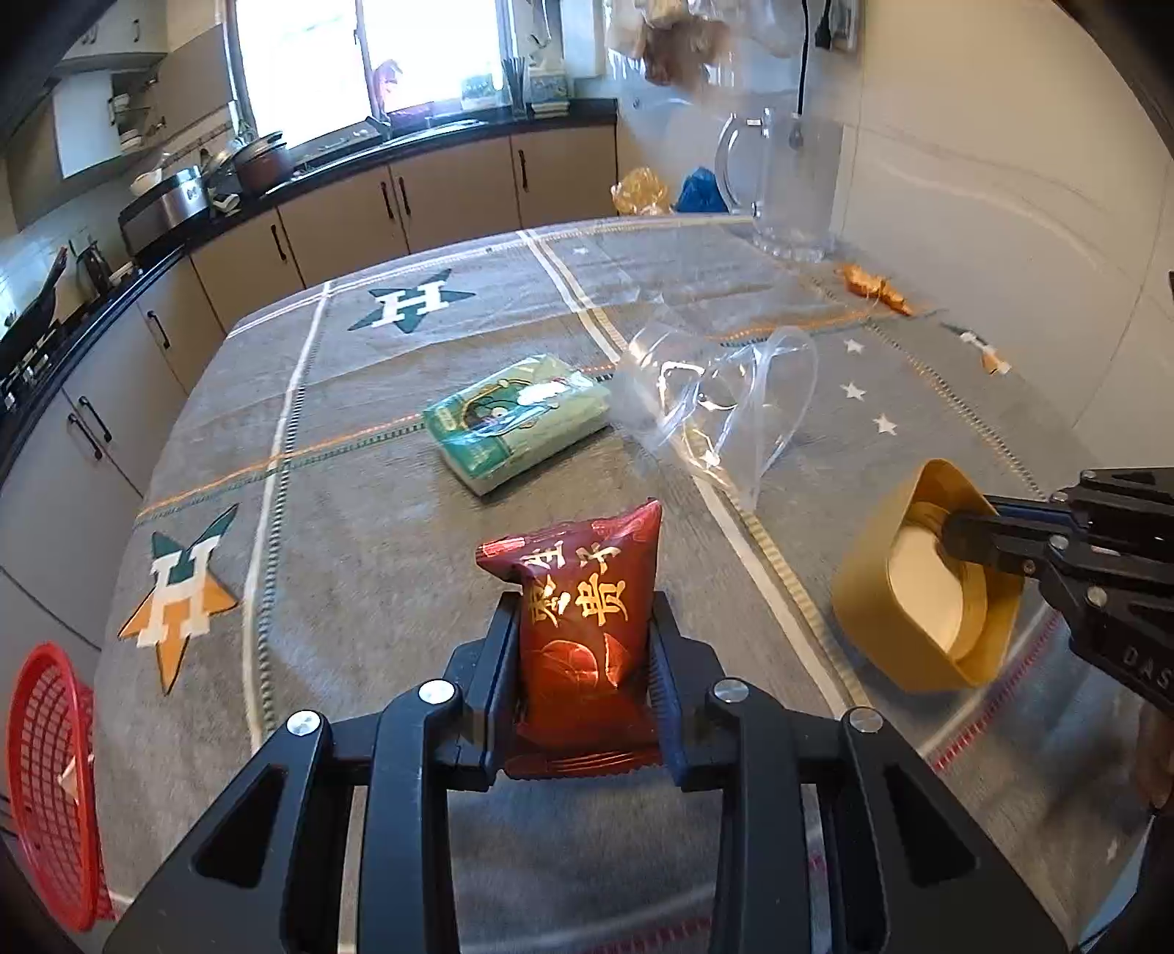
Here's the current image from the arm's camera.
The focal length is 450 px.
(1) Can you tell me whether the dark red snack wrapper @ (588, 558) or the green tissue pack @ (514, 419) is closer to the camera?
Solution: dark red snack wrapper
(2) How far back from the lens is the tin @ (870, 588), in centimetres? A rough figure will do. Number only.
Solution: 11
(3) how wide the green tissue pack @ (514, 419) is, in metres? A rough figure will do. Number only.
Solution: 0.08
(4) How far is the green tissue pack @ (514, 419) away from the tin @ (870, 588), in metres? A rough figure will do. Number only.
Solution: 0.15
